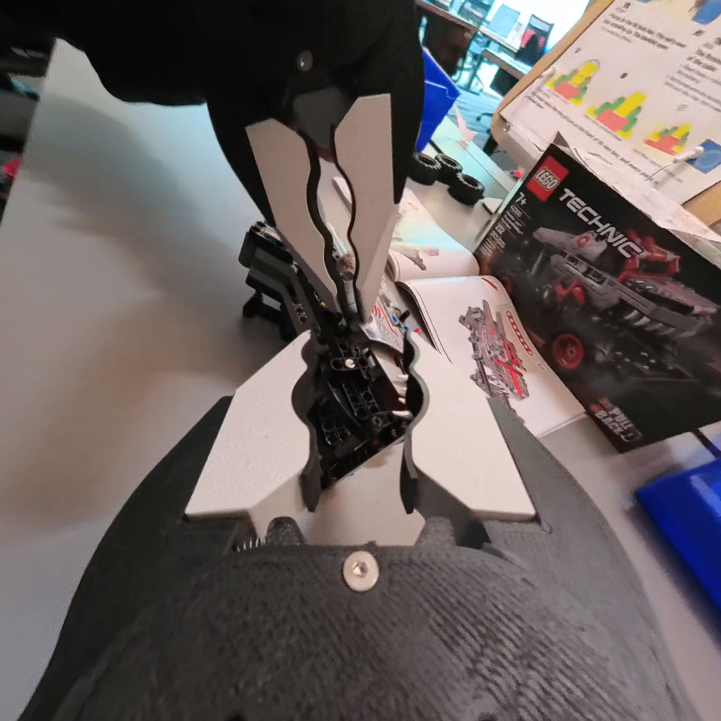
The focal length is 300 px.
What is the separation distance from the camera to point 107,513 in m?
0.146

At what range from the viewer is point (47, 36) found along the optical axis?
19.4cm

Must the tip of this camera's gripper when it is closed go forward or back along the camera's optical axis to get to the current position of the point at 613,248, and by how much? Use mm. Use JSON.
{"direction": "forward", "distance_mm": 103}

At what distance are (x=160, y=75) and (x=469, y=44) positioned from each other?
3.984 metres

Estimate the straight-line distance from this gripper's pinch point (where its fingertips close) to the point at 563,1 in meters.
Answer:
6.474

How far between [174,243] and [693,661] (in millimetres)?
472

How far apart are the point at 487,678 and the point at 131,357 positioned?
226mm

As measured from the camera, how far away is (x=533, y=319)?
0.326 m

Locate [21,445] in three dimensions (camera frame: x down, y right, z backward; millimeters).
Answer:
(43, -169, -150)

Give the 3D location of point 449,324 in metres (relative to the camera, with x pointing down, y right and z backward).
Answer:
(-0.036, 0.087, -0.297)

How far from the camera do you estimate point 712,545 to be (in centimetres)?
20.5

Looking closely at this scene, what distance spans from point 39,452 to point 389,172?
21.7cm

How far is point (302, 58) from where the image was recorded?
0.118 m

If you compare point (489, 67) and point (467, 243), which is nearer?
point (467, 243)

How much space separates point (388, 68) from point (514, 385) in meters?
0.256

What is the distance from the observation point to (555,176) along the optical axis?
0.285 m

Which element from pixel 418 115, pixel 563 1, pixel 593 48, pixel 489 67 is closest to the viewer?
pixel 418 115

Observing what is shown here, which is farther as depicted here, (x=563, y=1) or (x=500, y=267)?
(x=563, y=1)

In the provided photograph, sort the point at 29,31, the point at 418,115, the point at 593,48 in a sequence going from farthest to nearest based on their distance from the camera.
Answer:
the point at 593,48 → the point at 29,31 → the point at 418,115

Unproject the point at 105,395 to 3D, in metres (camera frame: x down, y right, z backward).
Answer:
(0.020, -0.148, -0.175)

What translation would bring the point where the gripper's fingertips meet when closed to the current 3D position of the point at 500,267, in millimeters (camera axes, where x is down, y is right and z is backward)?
(-93, 162, -198)

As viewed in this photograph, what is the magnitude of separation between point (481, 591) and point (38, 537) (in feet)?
0.621

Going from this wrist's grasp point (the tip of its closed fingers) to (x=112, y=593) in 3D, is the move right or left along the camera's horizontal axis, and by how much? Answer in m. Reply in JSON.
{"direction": "left", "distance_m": 0.041}

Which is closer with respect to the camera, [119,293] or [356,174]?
[356,174]

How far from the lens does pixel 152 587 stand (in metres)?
0.051

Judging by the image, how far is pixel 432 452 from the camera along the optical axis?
0.075 metres

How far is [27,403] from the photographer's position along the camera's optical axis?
0.161 metres
